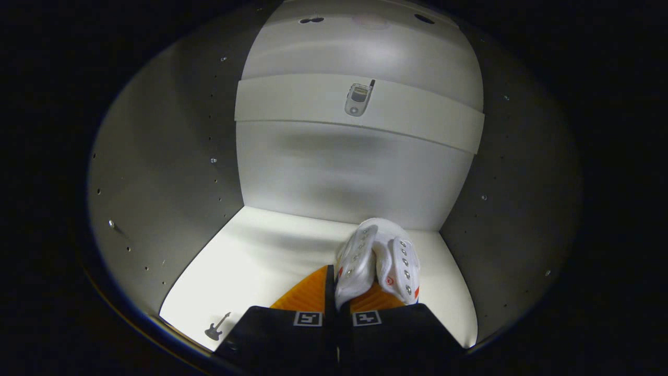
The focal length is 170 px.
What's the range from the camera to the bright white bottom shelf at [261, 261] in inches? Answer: 6.5
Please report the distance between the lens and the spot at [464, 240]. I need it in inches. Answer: 7.0
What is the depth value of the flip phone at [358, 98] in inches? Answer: 6.5
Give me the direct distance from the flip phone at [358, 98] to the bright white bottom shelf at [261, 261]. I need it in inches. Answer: 9.4
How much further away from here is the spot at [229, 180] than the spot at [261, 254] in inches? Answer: 1.4
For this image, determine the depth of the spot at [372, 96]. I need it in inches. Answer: 6.4
